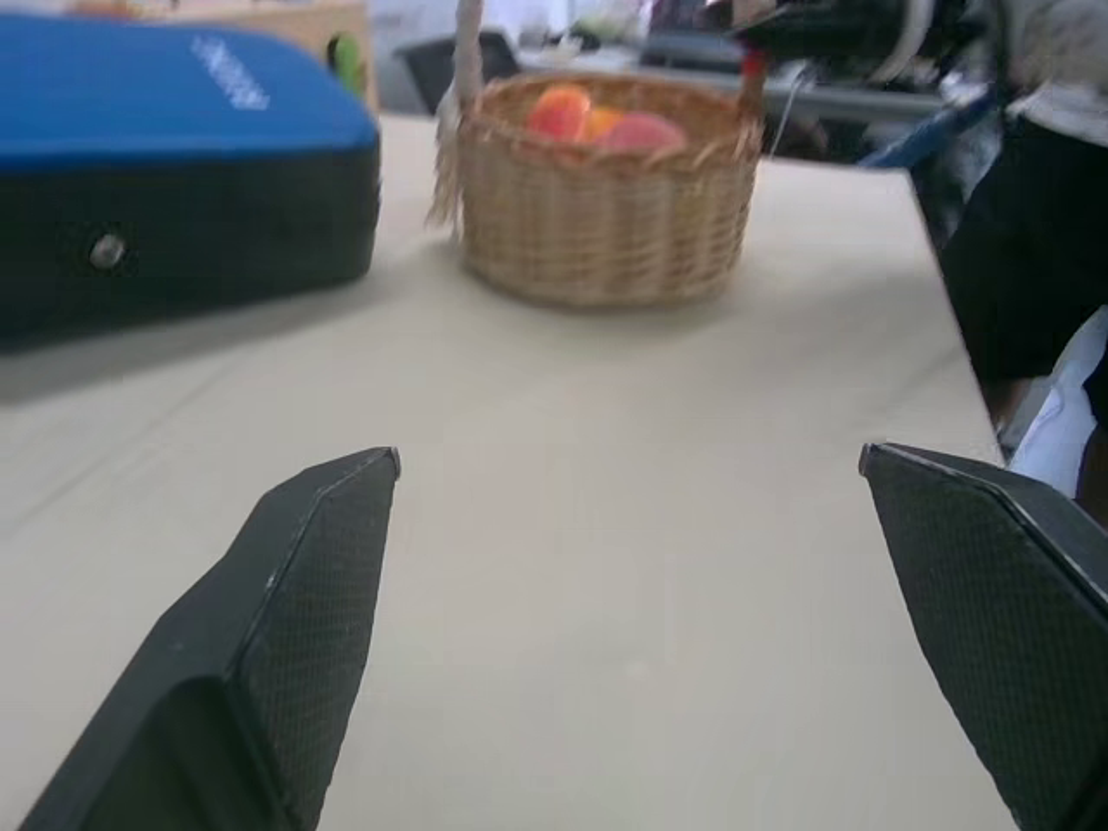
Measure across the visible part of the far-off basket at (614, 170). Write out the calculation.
Physical size ≈ 19.7 cm
Opposite edges: (439, 137), (751, 196)
Size in the image = √((751 - 439)² + (196 - 137)²) = 318 px
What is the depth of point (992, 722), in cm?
7.2
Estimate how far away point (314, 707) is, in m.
0.07
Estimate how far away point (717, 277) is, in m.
0.43
